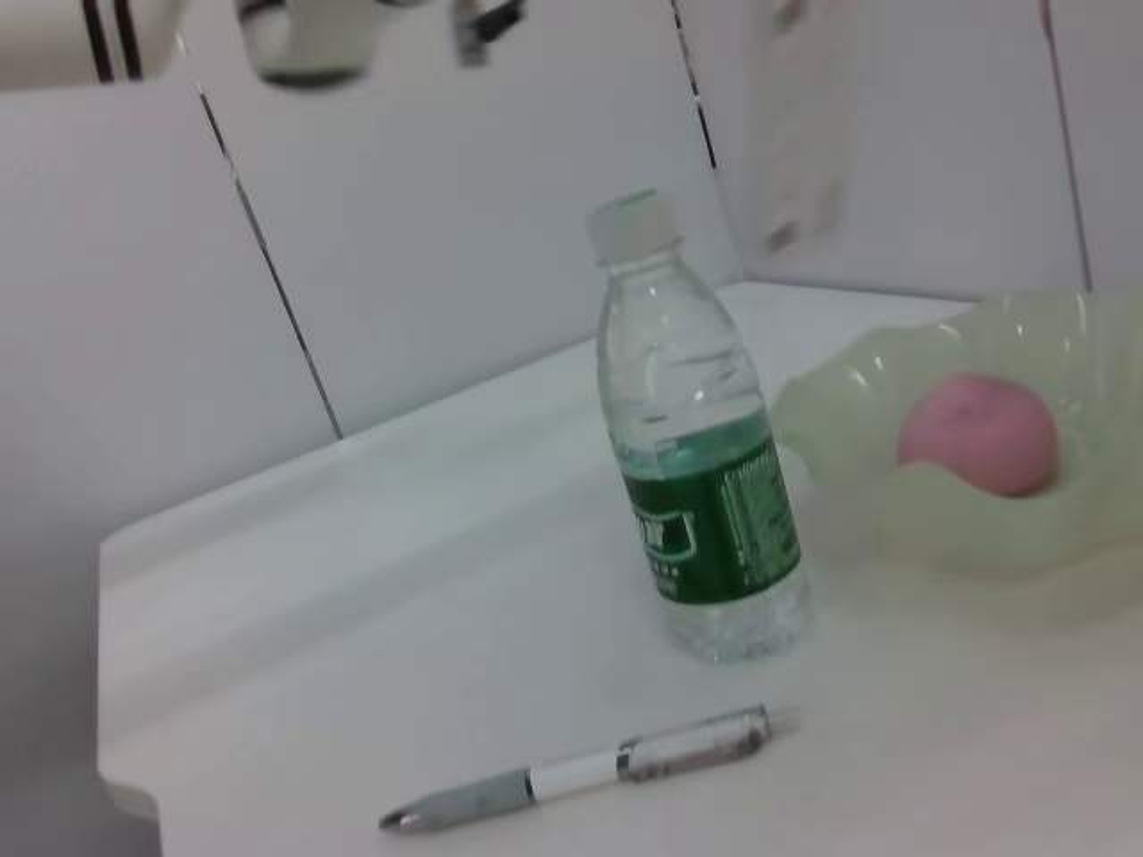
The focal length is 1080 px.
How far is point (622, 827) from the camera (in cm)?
35.1
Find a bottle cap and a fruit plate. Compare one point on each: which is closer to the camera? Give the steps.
Bottle cap: pixel (633, 227), depth: about 37.2 cm
Fruit plate: pixel (1074, 347), depth: about 53.3 cm
Depths: 37.2 < 53.3
Closer: bottle cap
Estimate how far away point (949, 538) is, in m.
0.413
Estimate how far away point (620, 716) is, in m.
0.411
